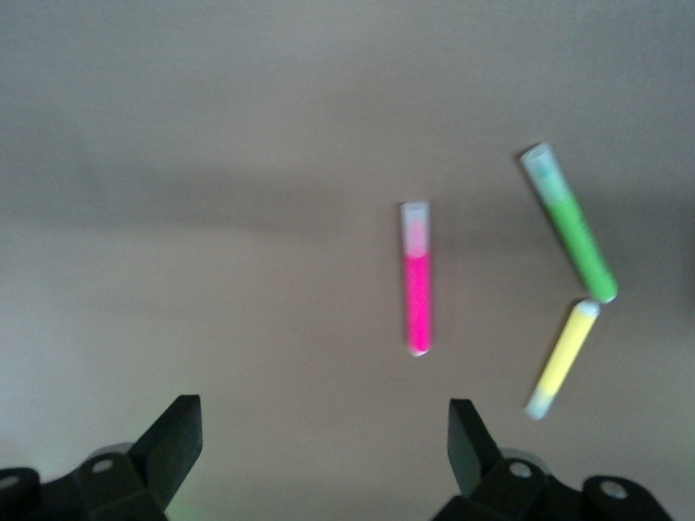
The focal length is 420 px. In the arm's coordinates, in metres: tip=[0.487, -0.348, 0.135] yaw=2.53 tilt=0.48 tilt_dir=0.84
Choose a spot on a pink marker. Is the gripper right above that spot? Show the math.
Pink marker: at (414, 212)
Spot straight below the gripper: (348, 240)
Gap right in the image ≈ 0.044 m
Gap up in the image ≈ 0.025 m
Image right, in the arm's axes = (cos(yaw), sin(yaw)) = (cos(2.53), sin(2.53)) = (-0.819, 0.574)
Image up, in the arm's axes = (-sin(yaw), cos(yaw)) = (-0.574, -0.819)
Move = gap right · image right + gap up · image up = 0.044 · (-0.819, 0.574) + 0.025 · (-0.574, -0.819) = (-0.050, 0.005) m
Target = tip + move = (0.487, -0.348) + (-0.050, 0.005) = (0.437, -0.343) m
Distance to move = √((-0.050)² + 0.005²) = 0.050 m
Lined up (within 0.02 m)? 0.050 ≥ 0.02, so no
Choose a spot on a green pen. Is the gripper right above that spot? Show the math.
Green pen: at (539, 162)
Spot straight below the gripper: (348, 240)
Gap right in the image ≈ 0.114 m
Gap up in the image ≈ 0.059 m
Image right, in the arm's axes = (cos(yaw), sin(yaw)) = (cos(2.53), sin(2.53)) = (-0.819, 0.574)
Image up, in the arm's axes = (-sin(yaw), cos(yaw)) = (-0.574, -0.819)
Move = gap right · image right + gap up · image up = 0.114 · (-0.819, 0.574) + 0.059 · (-0.574, -0.819) = (-0.127, 0.017) m
Target = tip + move = (0.487, -0.348) + (-0.127, 0.017) = (0.360, -0.331) m
Distance to move = √((-0.127)² + 0.017²) = 0.128 m
Lined up (within 0.02 m)? 0.128 ≥ 0.02, so no
